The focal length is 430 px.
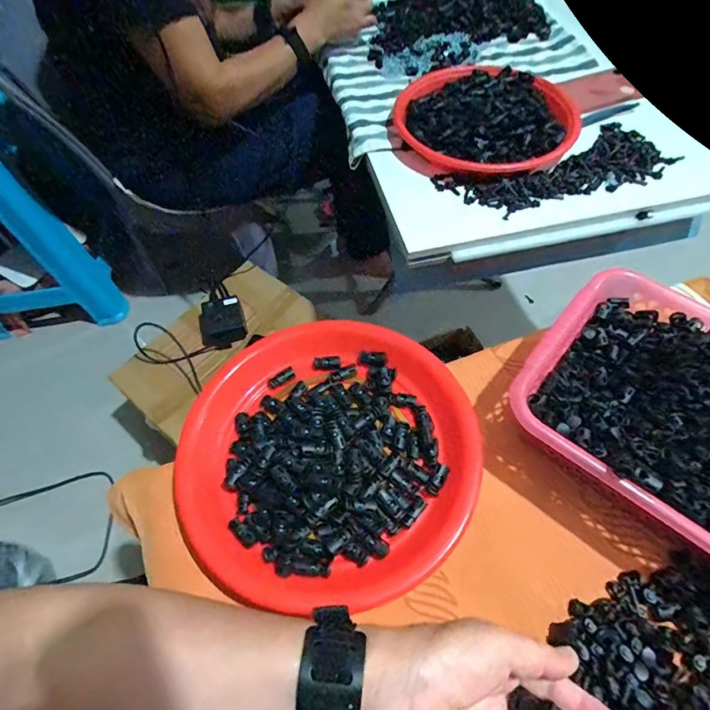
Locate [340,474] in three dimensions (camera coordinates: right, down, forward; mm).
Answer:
(-12, 98, 356)

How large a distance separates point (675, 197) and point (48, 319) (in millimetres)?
1309

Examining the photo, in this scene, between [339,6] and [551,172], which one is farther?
[339,6]

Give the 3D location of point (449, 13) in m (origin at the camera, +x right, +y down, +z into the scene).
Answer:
(0.172, -0.620, 0.785)

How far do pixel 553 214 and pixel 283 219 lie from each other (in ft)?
2.19

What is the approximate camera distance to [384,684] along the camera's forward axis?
0.786 ft

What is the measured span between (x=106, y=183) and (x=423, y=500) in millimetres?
829

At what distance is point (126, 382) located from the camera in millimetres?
818

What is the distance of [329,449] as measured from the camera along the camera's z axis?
0.37 meters

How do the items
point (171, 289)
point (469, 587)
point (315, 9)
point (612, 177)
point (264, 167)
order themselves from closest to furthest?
1. point (469, 587)
2. point (612, 177)
3. point (315, 9)
4. point (264, 167)
5. point (171, 289)

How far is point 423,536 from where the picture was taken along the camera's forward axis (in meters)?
0.34

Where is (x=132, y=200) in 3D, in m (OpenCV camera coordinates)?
(-0.449, -0.312, 0.872)

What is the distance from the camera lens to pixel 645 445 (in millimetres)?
334

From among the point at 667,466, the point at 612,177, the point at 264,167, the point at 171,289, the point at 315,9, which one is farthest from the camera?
the point at 171,289

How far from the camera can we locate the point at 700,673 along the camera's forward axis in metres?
0.31

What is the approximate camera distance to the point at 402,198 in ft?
1.94

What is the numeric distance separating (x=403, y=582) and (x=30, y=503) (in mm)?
1087

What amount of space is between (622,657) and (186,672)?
0.30 metres

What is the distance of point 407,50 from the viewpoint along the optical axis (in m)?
0.75

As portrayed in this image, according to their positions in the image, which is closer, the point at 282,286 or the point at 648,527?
the point at 648,527

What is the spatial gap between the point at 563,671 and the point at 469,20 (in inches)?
37.62

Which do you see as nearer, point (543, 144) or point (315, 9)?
point (543, 144)

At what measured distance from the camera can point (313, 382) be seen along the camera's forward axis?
433 millimetres
